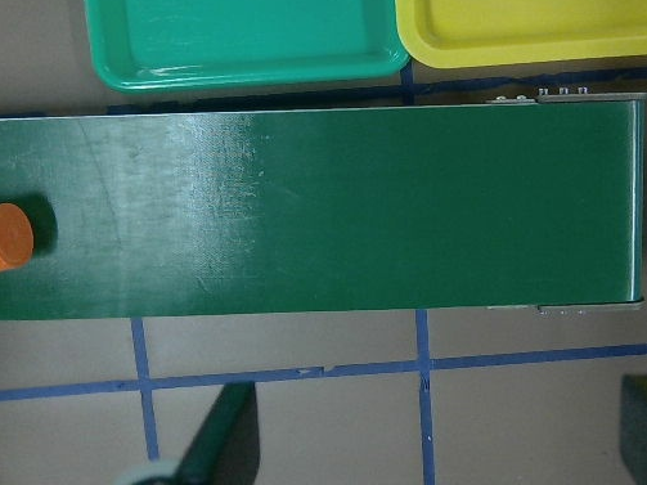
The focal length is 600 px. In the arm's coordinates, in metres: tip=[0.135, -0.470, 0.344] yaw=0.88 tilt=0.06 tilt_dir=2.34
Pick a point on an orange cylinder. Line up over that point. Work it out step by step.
Orange cylinder: pixel (4, 227)
Where the gripper would land: (406, 235)
Error right in the image ≈ -0.281 m
Error up in the image ≈ 0.015 m
Image right, in the arm's axes = (cos(yaw), sin(yaw)) = (cos(0.88), sin(0.88)) = (0.637, 0.771)
Image up, in the arm's axes = (-sin(yaw), cos(yaw)) = (-0.771, 0.637)
Move = error right · image right + error up · image up = -0.281 · (0.637, 0.771) + 0.015 · (-0.771, 0.637) = (-0.191, -0.207) m
Target = tip + move = (0.135, -0.470) + (-0.191, -0.207) = (-0.056, -0.677) m
Distance to move = √((-0.191)² + (-0.207)²) = 0.282 m
Lined up before moving (within 0.02 m)? 0.282 ≥ 0.02, so no
